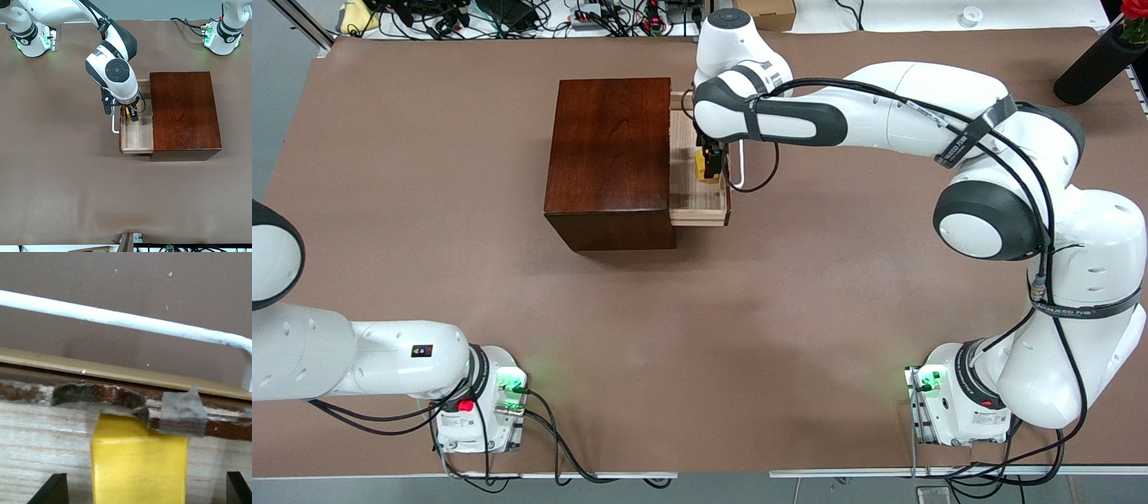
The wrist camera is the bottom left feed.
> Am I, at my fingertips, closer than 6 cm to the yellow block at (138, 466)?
Yes
